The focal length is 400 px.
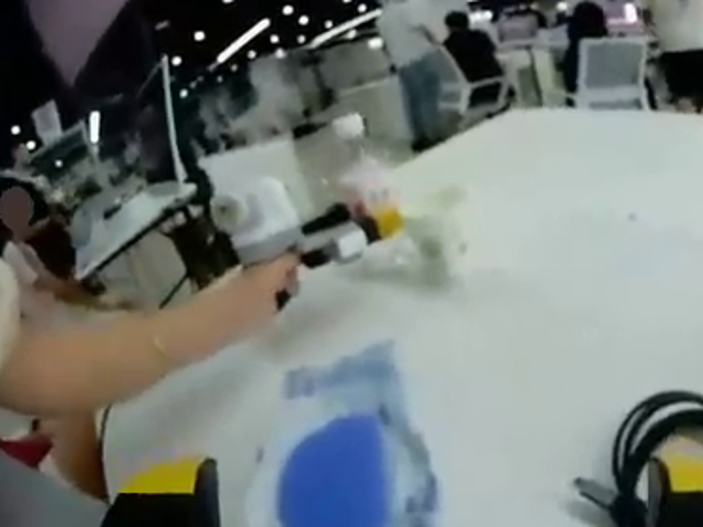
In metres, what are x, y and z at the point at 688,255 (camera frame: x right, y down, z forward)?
(0.313, -0.013, 0.279)

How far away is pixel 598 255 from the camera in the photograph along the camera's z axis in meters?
0.335

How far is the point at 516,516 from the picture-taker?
0.171m

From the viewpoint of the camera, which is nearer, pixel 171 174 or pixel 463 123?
pixel 171 174

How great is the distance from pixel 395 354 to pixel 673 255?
0.281 m

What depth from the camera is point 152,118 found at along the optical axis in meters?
0.684

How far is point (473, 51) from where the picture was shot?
245.2 cm

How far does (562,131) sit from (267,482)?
81.8 cm

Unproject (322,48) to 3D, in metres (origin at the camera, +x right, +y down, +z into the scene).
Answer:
(-0.529, -3.007, 5.059)

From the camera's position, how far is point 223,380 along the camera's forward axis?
0.385 meters

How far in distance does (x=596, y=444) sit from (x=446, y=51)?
2821 mm

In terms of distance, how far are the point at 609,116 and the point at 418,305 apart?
29.41 inches

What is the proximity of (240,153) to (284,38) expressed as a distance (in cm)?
384.1

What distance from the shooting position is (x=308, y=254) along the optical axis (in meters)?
0.384

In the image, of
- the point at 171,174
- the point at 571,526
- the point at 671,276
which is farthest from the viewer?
the point at 171,174

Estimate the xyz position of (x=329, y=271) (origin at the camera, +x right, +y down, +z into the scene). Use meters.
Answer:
(-0.028, 0.009, 0.507)

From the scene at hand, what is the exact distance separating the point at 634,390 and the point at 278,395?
0.283 meters

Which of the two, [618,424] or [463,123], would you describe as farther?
[463,123]

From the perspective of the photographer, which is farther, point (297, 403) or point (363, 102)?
point (363, 102)

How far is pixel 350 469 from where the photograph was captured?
0.766 ft

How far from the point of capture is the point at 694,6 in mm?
1281

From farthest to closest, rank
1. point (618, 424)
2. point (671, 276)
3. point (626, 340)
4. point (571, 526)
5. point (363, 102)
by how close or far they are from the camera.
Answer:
point (363, 102), point (671, 276), point (626, 340), point (618, 424), point (571, 526)

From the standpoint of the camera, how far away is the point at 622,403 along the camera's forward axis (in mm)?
199
